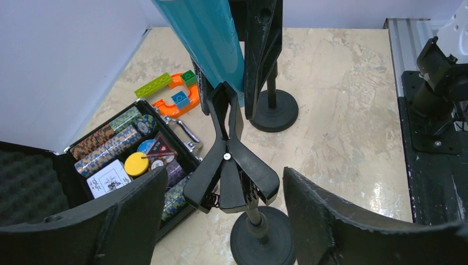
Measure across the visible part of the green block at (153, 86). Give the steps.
True size: about 9.4 cm
Endpoints: (137, 96), (170, 76)
Size in the image = sqrt((170 - 137)^2 + (96 - 76)^2) = 39 px
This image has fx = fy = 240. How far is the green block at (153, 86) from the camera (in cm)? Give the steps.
Distance = focal length * true size / size in the image = 240 * 9.4 / 39 = 57.8 cm
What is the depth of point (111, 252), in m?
0.08
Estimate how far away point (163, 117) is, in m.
0.52
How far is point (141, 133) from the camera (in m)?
0.53
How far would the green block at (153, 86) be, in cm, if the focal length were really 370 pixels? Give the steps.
Distance = focal length * true size / size in the image = 370 * 9.4 / 39 = 89.2 cm
